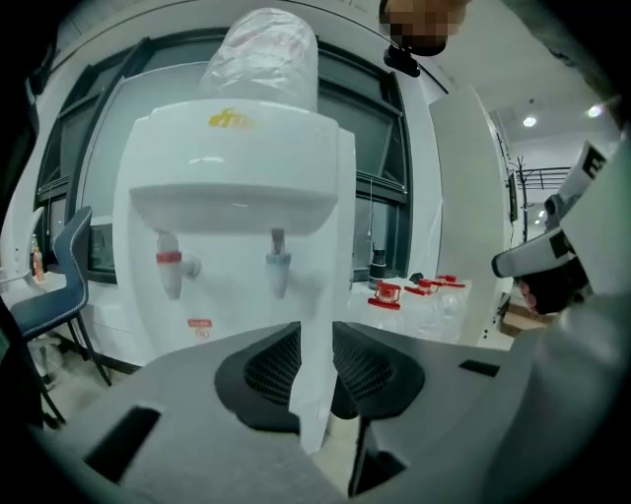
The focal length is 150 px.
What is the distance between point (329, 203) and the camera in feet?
0.554

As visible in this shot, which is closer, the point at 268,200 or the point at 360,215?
the point at 268,200

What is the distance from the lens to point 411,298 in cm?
55.4

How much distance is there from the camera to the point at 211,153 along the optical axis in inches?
4.51

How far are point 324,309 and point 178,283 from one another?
177 millimetres

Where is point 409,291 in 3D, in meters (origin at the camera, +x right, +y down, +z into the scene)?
(0.431, 0.191, 0.598)

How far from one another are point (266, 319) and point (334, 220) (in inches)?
6.32

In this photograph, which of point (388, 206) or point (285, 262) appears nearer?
point (285, 262)

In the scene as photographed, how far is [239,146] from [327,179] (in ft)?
0.335

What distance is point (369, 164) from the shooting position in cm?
121.2

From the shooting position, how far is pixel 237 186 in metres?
0.129

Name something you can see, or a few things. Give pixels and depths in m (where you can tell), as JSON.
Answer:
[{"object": "red tap", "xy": [169, 271]}, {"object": "white water dispenser", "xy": [238, 217]}, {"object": "blue tap", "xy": [279, 266], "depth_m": 0.137}, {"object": "bottle", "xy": [264, 55]}]

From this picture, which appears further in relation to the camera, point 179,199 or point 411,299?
point 411,299

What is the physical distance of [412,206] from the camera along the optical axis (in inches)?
41.73

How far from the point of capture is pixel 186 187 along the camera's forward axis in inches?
4.43

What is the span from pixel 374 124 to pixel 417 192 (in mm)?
742

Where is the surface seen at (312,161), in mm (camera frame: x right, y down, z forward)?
(-3, -98, 151)

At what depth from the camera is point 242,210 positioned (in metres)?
0.154
